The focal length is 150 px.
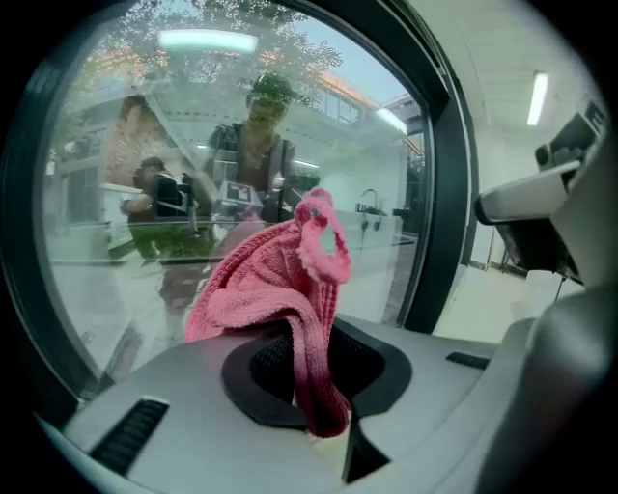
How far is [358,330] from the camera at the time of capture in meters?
0.077

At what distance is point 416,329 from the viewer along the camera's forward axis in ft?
1.200

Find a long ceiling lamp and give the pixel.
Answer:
[536, 97]

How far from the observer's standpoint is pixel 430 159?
1.010 ft

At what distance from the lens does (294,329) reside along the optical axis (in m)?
0.078

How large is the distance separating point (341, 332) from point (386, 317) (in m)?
0.511

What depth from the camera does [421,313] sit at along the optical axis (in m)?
0.361

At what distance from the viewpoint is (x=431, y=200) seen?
0.329m

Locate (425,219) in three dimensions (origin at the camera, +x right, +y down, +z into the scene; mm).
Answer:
(326, -70, 349)

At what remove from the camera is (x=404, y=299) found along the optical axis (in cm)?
41.1

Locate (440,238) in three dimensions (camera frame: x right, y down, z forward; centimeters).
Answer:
(35.6, -1.4, 32.1)

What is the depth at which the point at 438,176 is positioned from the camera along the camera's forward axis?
300 mm
